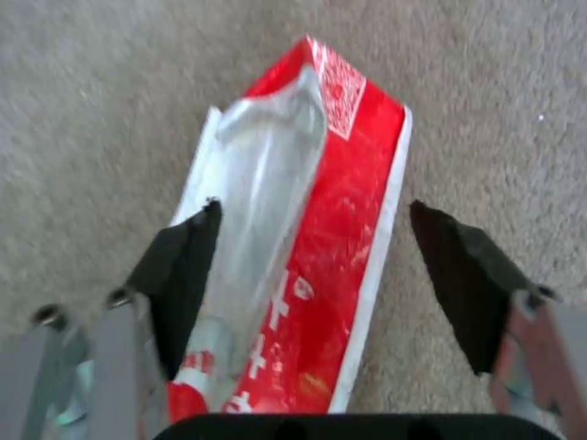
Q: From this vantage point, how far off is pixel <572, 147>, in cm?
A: Close to 17.8 centimeters.
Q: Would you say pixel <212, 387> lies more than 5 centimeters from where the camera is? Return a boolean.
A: true
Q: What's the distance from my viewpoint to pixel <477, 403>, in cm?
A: That's 15.9 centimeters.
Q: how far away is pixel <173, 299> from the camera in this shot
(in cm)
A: 7.8 centimeters.
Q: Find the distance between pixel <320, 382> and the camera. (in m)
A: Maybe 0.130 meters.
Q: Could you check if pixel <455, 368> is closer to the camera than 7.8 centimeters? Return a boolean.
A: false
